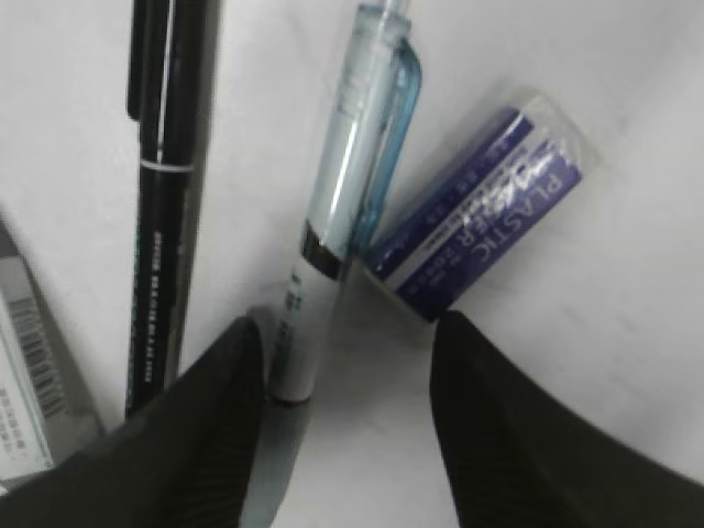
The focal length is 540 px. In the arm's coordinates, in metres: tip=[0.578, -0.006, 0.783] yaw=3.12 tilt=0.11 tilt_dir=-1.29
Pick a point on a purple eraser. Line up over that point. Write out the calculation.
Purple eraser: at (483, 220)
Going straight down, the gripper lands at: (349, 350)
Error right in the image: about 0.025 m
Error up in the image: about 0.035 m
Image right, in the arm's axes = (cos(yaw), sin(yaw)) = (cos(3.12), sin(3.12)) = (-1.000, 0.022)
Image up, in the arm's axes = (-sin(yaw), cos(yaw)) = (-0.022, -1.000)
Move = error right * image right + error up * image up = 0.025 * (-1.000, 0.022) + 0.035 * (-0.022, -1.000) = (-0.026, -0.034) m
New position = tip + move = (0.578, -0.006) + (-0.026, -0.034) = (0.552, -0.040) m
Length of the move = sqrt((-0.026)^2 + (-0.034)^2) = 0.043 m
Lined up to begin with (within 0.02 m)? 0.043 >= 0.02, so no
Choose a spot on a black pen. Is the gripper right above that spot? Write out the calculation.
Black pen: at (165, 199)
Going straight down, the gripper lands at: (349, 350)
Error right in the image: about -0.035 m
Error up in the image: about 0.038 m
Image right, in the arm's axes = (cos(yaw), sin(yaw)) = (cos(3.12), sin(3.12)) = (-1.000, 0.022)
Image up, in the arm's axes = (-sin(yaw), cos(yaw)) = (-0.022, -1.000)
Move = error right * image right + error up * image up = -0.035 * (-1.000, 0.022) + 0.038 * (-0.022, -1.000) = (0.034, -0.039) m
New position = tip + move = (0.578, -0.006) + (0.034, -0.039) = (0.612, -0.045) m
Length of the move = sqrt(0.034^2 + (-0.039)^2) = 0.052 m
Lined up (within 0.02 m)? 0.052 >= 0.02, so no
